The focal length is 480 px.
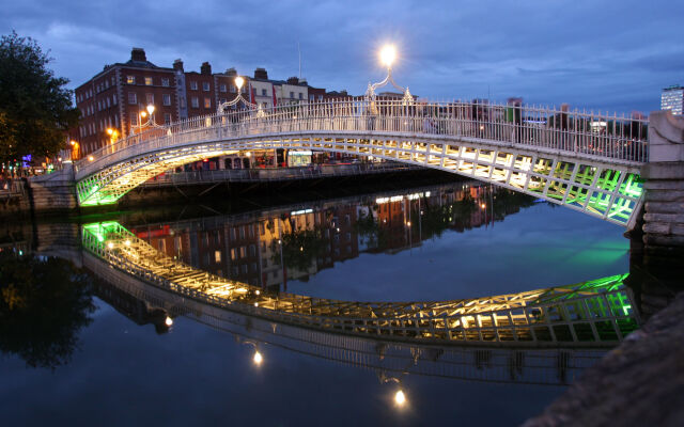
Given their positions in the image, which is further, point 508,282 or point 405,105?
point 405,105

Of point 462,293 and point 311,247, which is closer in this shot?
point 462,293

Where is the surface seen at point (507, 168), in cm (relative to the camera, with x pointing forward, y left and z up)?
(1130, -391, 108)

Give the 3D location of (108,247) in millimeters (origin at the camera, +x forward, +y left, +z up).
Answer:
(16297, 7974, -1150)

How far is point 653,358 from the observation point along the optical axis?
3070 millimetres

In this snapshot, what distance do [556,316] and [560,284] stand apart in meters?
2.13

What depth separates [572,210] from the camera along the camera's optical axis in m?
20.4

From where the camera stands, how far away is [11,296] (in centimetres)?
1055

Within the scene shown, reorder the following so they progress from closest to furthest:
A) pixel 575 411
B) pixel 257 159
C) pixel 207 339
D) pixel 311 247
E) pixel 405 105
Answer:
pixel 575 411 → pixel 207 339 → pixel 405 105 → pixel 311 247 → pixel 257 159

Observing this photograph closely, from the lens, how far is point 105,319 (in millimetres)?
8875

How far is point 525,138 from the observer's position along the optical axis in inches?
426

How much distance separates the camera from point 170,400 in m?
5.50

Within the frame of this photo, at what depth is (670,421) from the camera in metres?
2.21

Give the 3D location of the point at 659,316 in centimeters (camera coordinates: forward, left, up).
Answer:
(413, -275, -89)

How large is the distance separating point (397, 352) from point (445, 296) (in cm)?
301

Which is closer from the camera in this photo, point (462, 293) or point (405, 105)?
point (462, 293)

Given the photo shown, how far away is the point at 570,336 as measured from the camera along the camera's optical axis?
257 inches

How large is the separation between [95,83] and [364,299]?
45189mm

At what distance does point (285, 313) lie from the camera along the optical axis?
8.17m

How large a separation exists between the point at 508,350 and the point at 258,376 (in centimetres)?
318

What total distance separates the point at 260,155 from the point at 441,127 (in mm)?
36455

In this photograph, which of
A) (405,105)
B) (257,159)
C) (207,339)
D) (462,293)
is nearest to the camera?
(207,339)

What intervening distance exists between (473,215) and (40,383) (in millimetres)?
16868
